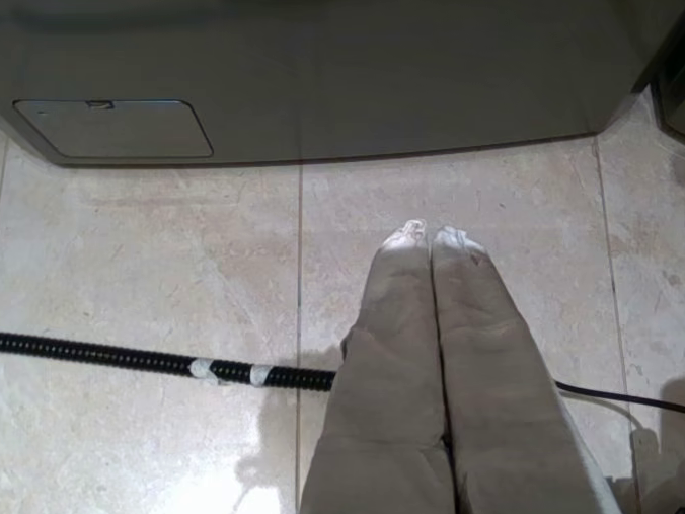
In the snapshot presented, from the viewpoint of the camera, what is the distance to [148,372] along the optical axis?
0.670 metres

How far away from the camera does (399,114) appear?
0.634 m

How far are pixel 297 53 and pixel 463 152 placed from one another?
10.42 inches

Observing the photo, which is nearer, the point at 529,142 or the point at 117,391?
the point at 117,391

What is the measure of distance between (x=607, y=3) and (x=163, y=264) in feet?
1.586

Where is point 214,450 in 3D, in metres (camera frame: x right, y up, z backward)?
(-0.125, -0.190, -0.647)

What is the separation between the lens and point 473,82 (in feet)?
1.949

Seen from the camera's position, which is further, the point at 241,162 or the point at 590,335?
the point at 241,162

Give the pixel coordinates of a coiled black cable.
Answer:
(125, 359)

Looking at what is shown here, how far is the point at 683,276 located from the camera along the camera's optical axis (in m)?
0.681

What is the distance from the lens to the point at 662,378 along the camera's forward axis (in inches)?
25.56

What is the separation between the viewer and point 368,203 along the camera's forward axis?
0.722 metres

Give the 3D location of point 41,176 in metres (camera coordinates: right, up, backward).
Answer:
(-0.328, 0.087, -0.740)

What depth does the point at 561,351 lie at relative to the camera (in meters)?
0.663

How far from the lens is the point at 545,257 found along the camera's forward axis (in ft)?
2.279

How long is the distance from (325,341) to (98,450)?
0.248 meters

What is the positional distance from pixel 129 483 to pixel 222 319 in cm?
18.2
